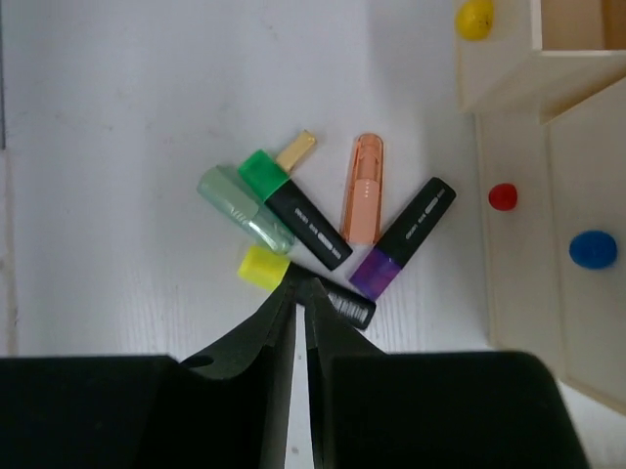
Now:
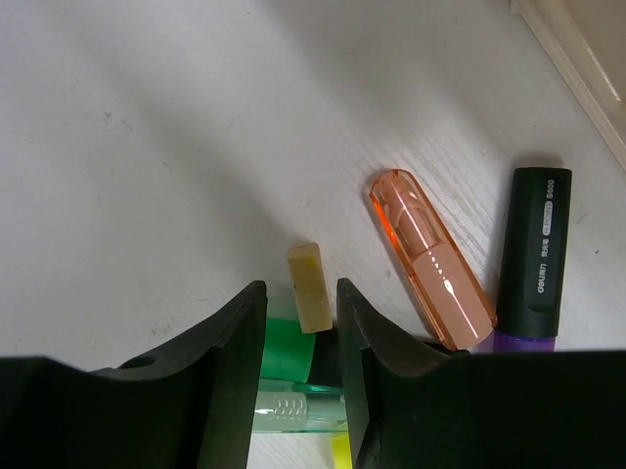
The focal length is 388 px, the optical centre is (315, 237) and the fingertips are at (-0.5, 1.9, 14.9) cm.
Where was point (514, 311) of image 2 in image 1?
[390, 240]
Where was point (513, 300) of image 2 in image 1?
[392, 235]
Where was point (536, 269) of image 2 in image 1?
[411, 225]
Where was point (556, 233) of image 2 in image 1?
[431, 215]
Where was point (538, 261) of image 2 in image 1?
[414, 221]
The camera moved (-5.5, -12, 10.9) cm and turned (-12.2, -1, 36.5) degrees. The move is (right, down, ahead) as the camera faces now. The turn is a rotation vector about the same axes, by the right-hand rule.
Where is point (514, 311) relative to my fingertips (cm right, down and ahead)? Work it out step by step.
Same point in image 1: (390, 240)
Lens distortion: small
Corrected for the turn = (390, 240) rotated by (12.2, 1, -36.5) degrees = (360, 112)
Disparity in y = 112 - 311 = -199 px
Pixels from centre = 112 - 237 = -125 px
Depth = (focal length * move down - pixels from centre * move ahead) / disparity = (388 * (-12) - (-125) * 10.9) / (-199) = (-4656 - (-1362.5)) / (-199) = -3293.5 / (-199) = 16.6 cm
Right of the camera = (x - centre x) * depth / focal length = (514 - 315) * 16.6 / 388 = 8.5 cm
Down from the camera = (y - centre y) * depth / focal length = (311 - 237) * 16.6 / 388 = 3.2 cm
From the fingertips = (right, down, depth) - fingertips = (8.5, 3.2, 16.6) - (-0.5, 1.9, 14.9) = (9.0, 1.3, 1.7) cm
Between the fingers? no
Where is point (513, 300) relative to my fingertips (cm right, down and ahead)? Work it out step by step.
Same point in image 1: (392, 235)
Lens distortion: small
Corrected for the turn = (392, 235) rotated by (12.2, 1, -36.5) degrees = (358, 106)
Disparity in y = 106 - 300 = -194 px
Pixels from centre = 106 - 237 = -131 px
Depth = (focal length * move down - pixels from centre * move ahead) / disparity = (388 * (-12) - (-131) * 10.9) / (-194) = (-4656 - (-1427.9)) / (-194) = -3228.1 / (-194) = 16.6 cm
Right of the camera = (x - centre x) * depth / focal length = (513 - 315) * 16.6 / 388 = 8.5 cm
Down from the camera = (y - centre y) * depth / focal length = (300 - 237) * 16.6 / 388 = 2.7 cm
From the fingertips = (right, down, depth) - fingertips = (8.5, 2.7, 16.6) - (-0.5, 1.9, 14.9) = (9.0, 0.8, 1.7) cm
Between the fingers? no
